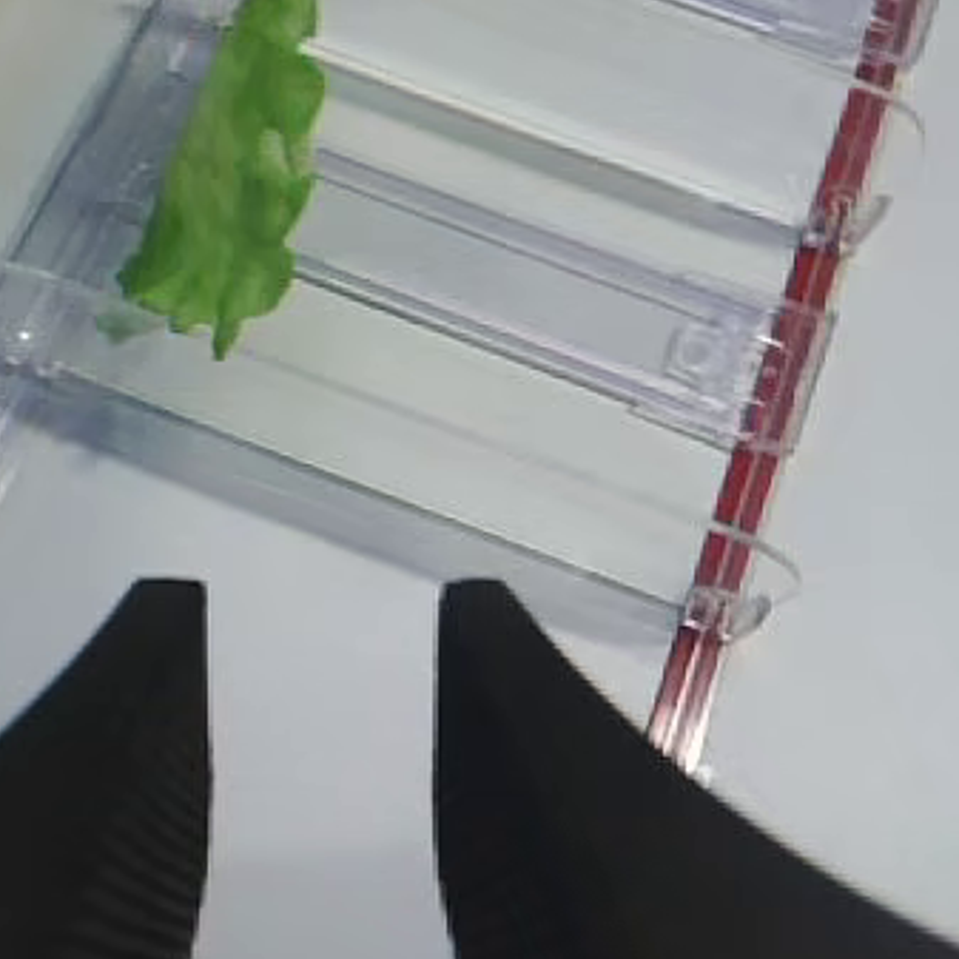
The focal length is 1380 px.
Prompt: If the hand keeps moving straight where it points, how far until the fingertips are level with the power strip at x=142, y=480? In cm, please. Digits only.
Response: no power strip in this image

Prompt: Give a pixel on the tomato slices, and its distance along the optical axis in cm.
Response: no tomato slices in view

Prompt: Give the pixel coordinates of a red strip.
Response: x=835, y=237

